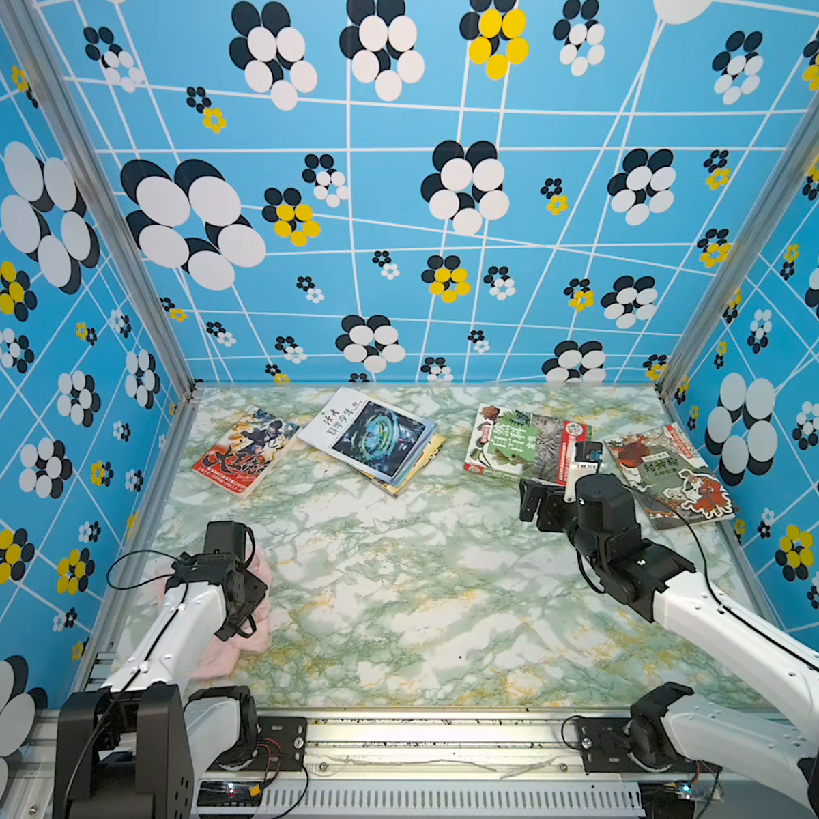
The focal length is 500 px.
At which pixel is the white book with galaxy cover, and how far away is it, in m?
(383, 441), 1.101 m
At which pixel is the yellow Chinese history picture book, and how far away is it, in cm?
(394, 489), 102.8 cm
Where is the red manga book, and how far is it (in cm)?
(248, 450), 108.5 cm
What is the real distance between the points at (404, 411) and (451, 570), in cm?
38.3
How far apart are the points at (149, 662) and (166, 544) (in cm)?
53.5
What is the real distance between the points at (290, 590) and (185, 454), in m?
0.406
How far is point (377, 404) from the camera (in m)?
1.164
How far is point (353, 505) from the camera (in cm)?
102.2
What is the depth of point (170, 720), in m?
0.420
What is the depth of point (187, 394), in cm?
124.5
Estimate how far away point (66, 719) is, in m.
0.412
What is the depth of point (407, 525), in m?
0.987
